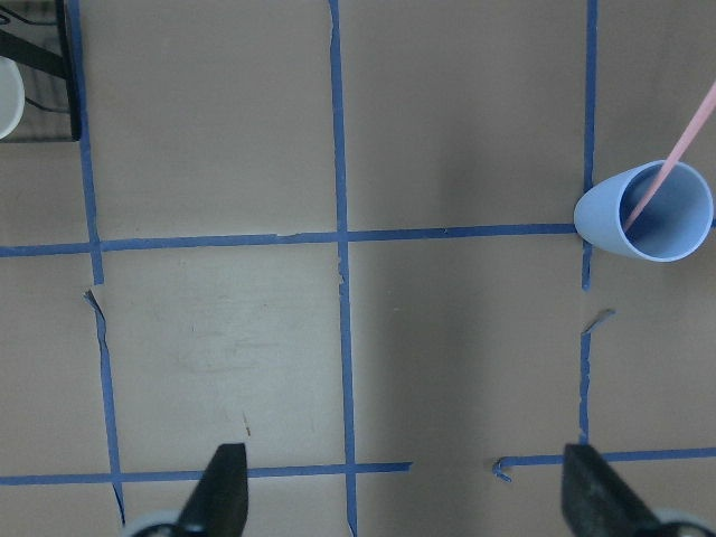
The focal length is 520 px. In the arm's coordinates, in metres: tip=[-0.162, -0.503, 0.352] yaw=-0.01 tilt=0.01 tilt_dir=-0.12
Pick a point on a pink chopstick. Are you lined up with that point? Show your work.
Pink chopstick: pixel (675, 156)
Going straight down, the gripper lands at: (370, 290)
Error right in the image ≈ 0.223 m
Error up in the image ≈ 0.114 m
Image right, in the arm's axes = (cos(yaw), sin(yaw)) = (cos(-0.01), sin(-0.01)) = (1.000, -0.010)
Image up, in the arm's axes = (-sin(yaw), cos(yaw)) = (0.010, 1.000)
Move = error right · image right + error up · image up = 0.223 · (1.000, -0.010) + 0.114 · (0.010, 1.000) = (0.224, 0.112) m
Target = tip + move = (-0.162, -0.503) + (0.224, 0.112) = (0.062, -0.391) m
Distance to move = √(0.224² + 0.112²) = 0.250 m
Lined up (within 0.02 m)? 0.250 ≥ 0.02, so no
